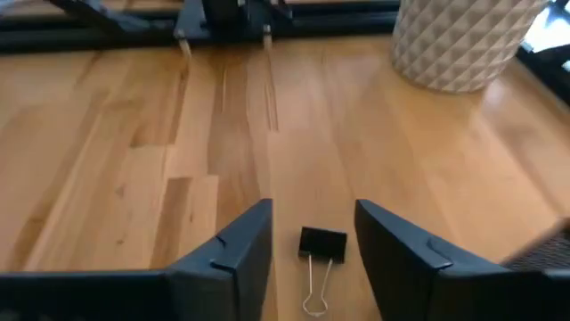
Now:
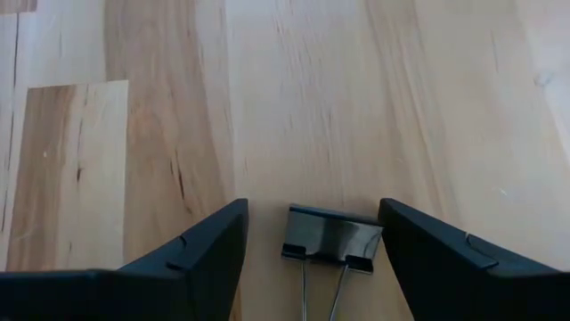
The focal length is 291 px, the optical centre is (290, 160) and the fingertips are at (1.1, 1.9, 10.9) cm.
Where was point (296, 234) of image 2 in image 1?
[306, 241]
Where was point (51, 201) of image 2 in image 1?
[176, 232]
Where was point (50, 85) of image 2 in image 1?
[179, 177]
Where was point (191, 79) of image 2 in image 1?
[250, 175]
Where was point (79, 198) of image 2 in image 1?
[191, 230]
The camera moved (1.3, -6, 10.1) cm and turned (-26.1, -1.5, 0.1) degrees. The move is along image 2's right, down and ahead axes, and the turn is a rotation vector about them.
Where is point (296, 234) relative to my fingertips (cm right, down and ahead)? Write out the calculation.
Match in image 1: (306, 241)
Lens distortion: small
With the camera's turn undone = (306, 241) rotated by (26.1, 1.5, -0.1) degrees = (313, 106)
Parallax in y = 106 - 234 = -128 px
Pixels from centre = 106 - 160 = -54 px
Depth = (focal length × move down - pixels from centre × move ahead) / parallax = (291 × (-6) - (-54) × 10.1) / (-128) = (-1746 - (-545.4)) / (-128) = -1200.6 / (-128) = 9.4 cm
Right of the camera = (x - centre x) × depth / focal length = (296 - 290) × 9.4 / 291 = 0.2 cm
Down from the camera = (y - centre y) × depth / focal length = (234 - 160) × 9.4 / 291 = 2.4 cm
From the fingertips = (right, down, depth) - fingertips = (0.2, 2.4, 9.4) - (1.1, 1.9, 10.9) = (-0.9, 0.5, -1.5) cm
Between the fingers? yes
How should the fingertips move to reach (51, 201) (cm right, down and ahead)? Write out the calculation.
Match in image 1: (176, 232)
Lens distortion: small
With the camera's turn undone = (176, 232) rotated by (26.1, 1.5, -0.1) degrees = (186, 97)
Parallax in x = 186 - 51 = 135 px
Pixels from centre = 186 - 290 = -104 px
Depth = (focal length × move right - pixels from centre × move ahead) / parallax = (291 × 1.3 - (-104) × 10.1) / 135 = (378.3 - (-1050.4)) / 135 = 1428.7 / 135 = 10.6 cm
Right of the camera = (x - centre x) × depth / focal length = (51 - 290) × 10.6 / 291 = -8.7 cm
Down from the camera = (y - centre y) × depth / focal length = (201 - 160) × 10.6 / 291 = 1.5 cm
From the fingertips = (right, down, depth) - fingertips = (-8.7, 1.5, 10.6) - (1.1, 1.9, 10.9) = (-9.8, -0.4, -0.3) cm
Between the fingers? no
